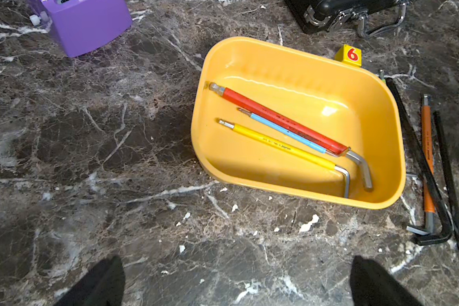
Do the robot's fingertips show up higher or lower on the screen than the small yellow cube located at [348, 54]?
lower
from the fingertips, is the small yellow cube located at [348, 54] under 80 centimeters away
yes
